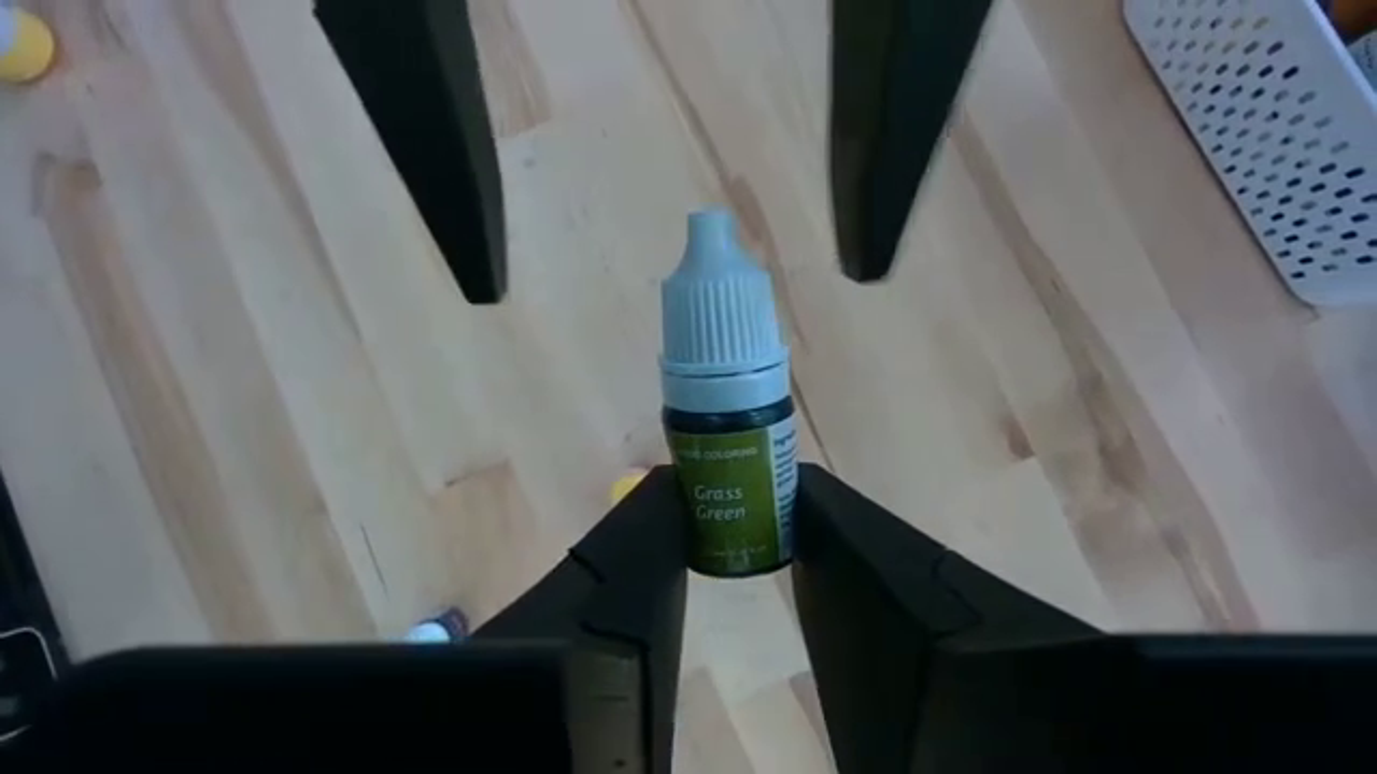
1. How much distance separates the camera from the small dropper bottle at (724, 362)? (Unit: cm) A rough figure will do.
9 cm
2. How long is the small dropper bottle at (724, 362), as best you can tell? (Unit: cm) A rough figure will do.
5 cm
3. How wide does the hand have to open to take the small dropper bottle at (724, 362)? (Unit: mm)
16 mm
